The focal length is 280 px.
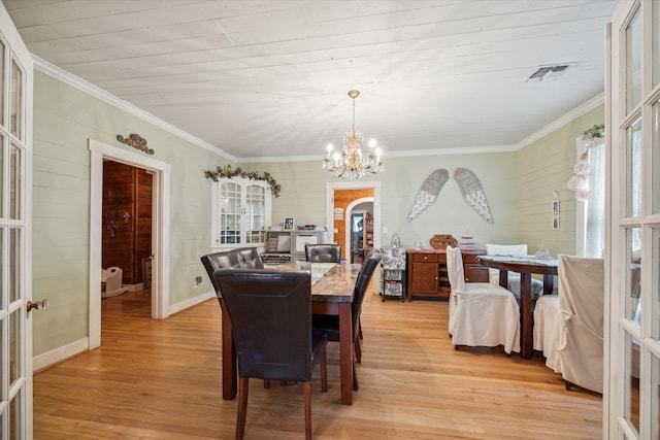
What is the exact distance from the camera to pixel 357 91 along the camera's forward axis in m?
2.83

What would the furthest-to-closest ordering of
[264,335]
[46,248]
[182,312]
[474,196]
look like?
1. [474,196]
2. [182,312]
3. [46,248]
4. [264,335]

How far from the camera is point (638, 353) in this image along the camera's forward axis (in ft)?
2.88

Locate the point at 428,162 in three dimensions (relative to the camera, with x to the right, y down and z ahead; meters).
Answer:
(1.77, -1.04, 5.00)

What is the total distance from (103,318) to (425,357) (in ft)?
13.2

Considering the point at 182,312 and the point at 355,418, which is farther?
the point at 182,312

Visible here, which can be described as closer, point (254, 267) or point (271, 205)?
point (254, 267)

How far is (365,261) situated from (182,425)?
5.22 feet

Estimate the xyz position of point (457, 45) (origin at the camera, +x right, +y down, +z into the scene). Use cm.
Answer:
(97, -133, 212)

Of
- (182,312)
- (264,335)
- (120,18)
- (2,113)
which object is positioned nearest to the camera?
(2,113)

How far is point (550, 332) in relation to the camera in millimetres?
2416

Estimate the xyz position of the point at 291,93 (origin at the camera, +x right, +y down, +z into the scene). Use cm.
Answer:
(-40, -132, 289)

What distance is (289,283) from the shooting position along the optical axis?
1383 mm

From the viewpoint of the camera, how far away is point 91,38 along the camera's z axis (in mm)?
2086

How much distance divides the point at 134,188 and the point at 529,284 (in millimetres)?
6223

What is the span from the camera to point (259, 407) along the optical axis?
6.34 ft

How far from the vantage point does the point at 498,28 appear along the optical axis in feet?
6.40

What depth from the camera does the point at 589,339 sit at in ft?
6.85

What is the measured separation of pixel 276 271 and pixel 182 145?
3.62 metres

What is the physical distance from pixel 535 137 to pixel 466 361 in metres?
3.48

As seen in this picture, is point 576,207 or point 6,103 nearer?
point 6,103

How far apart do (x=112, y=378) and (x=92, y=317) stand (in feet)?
2.91

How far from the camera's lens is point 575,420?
1.79 m
